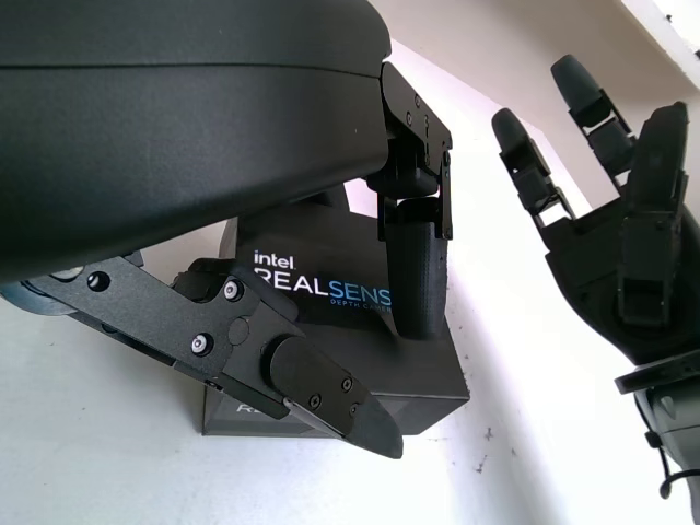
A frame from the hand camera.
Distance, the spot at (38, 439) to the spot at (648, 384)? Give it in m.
0.269 m

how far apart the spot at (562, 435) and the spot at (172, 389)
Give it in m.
0.276 m

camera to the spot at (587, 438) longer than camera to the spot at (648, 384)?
yes

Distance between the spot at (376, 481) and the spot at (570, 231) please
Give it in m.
0.179 m

